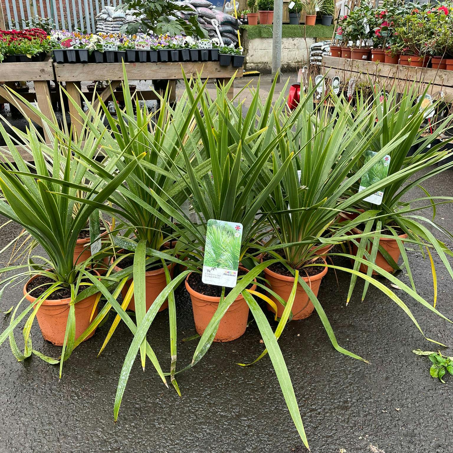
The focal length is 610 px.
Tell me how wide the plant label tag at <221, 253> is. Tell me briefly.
I'd estimate 0.09 metres.
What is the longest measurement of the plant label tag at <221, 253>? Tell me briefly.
Best guess, 0.16 metres.
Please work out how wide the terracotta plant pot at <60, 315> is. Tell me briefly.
roughly 0.22 metres
